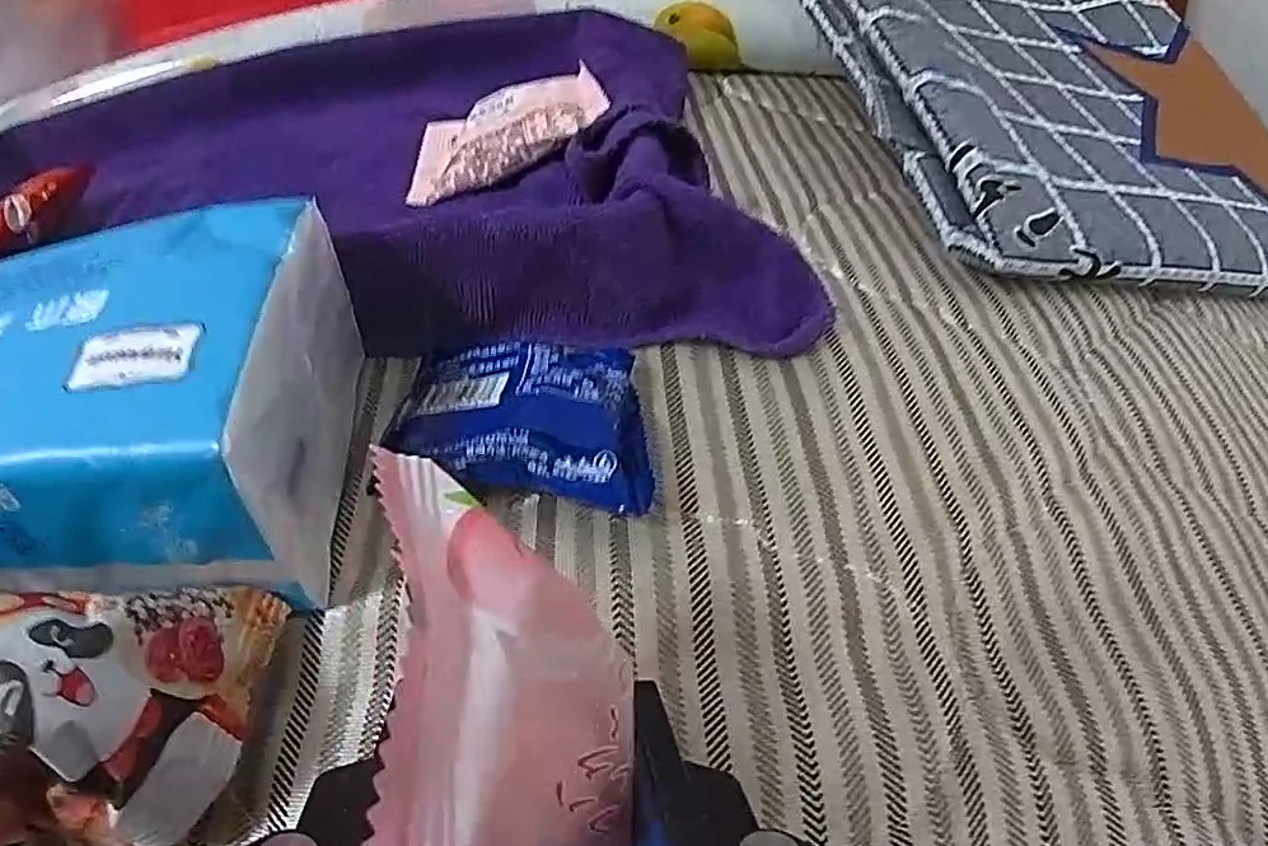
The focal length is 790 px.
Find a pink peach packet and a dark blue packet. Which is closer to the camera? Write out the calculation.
Pink peach packet: pixel (513, 716), depth: about 8.8 cm
Dark blue packet: pixel (538, 424), depth: about 16.8 cm
Comparison: 8.8 < 16.8
Answer: pink peach packet
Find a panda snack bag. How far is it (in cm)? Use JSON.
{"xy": [29, 716], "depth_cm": 9.6}
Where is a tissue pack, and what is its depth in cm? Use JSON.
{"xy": [55, 411], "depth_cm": 12.6}
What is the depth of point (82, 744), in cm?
10.1
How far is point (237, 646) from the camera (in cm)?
14.2
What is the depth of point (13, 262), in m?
0.166
